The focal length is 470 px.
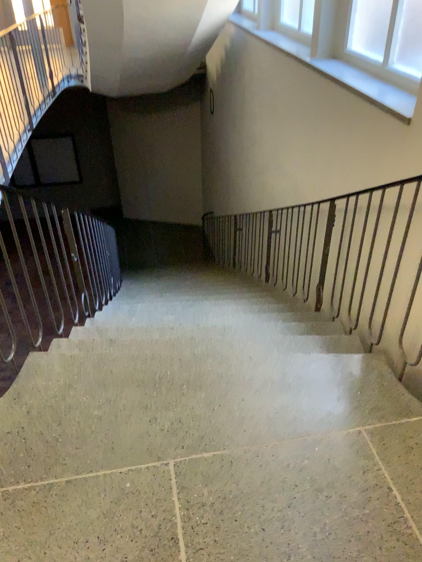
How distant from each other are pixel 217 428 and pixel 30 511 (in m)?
0.68

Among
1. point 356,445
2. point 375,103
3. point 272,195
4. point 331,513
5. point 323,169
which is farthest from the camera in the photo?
point 272,195

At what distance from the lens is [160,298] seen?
142 inches

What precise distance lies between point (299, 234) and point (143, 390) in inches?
91.4

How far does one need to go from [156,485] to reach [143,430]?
0.23 metres

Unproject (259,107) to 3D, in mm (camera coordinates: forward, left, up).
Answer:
(4680, -492, 1672)

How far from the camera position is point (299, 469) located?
1.62 m

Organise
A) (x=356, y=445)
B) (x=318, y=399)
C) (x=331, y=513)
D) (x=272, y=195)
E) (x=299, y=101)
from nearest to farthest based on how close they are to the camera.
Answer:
(x=331, y=513)
(x=356, y=445)
(x=318, y=399)
(x=299, y=101)
(x=272, y=195)

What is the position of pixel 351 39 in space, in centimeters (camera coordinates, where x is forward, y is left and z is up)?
(346, -104, 174)

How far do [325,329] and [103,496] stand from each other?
5.26ft

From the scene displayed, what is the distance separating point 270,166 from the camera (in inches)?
181

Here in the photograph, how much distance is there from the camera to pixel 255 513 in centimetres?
150

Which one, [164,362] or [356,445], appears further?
[164,362]

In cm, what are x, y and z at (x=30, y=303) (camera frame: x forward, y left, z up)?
(217, 83, -13)

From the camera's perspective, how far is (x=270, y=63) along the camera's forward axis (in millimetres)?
4273

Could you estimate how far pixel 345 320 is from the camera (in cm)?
278

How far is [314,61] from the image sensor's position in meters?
3.46

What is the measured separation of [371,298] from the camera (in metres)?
2.45

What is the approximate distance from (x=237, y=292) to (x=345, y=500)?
8.36ft

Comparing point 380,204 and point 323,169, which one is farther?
point 323,169

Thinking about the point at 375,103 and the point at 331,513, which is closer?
the point at 331,513

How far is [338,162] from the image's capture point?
3.25 meters

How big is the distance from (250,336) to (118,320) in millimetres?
838
